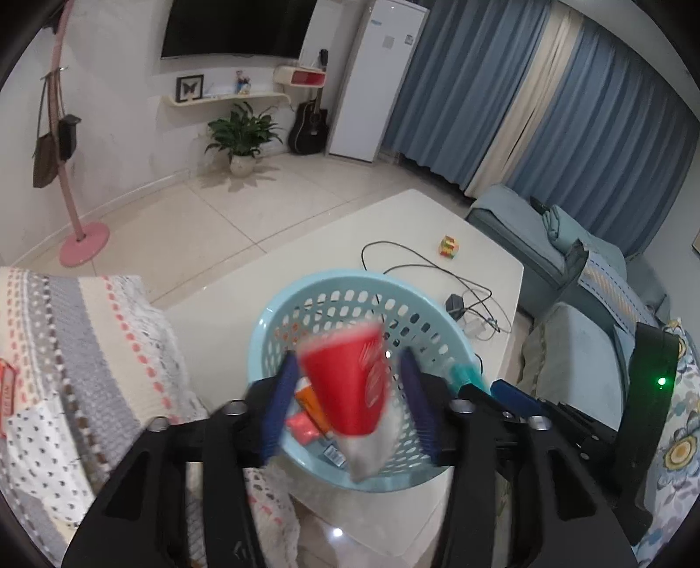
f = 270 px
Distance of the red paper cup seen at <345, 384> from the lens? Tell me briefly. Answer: About 0.101 meters.
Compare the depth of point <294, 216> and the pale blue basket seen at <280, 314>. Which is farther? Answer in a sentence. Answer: Point <294, 216> lies farther out.
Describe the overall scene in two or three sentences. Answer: A robot gripper is working over a white table in a living room, with a light blue basket of small items below it. Around the room are a wall-mounted TV, a potted plant, a guitar, a white fridge-like cabinet and a blue-grey sofa by blue curtains. A striped cover is draped over something on the left.
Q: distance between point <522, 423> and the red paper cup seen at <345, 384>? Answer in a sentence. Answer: They're about 0.067 meters apart.
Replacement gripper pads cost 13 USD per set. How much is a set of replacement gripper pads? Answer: A set costs 13 USD.
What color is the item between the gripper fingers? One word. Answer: Red
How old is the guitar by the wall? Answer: Can't tell from the photo.
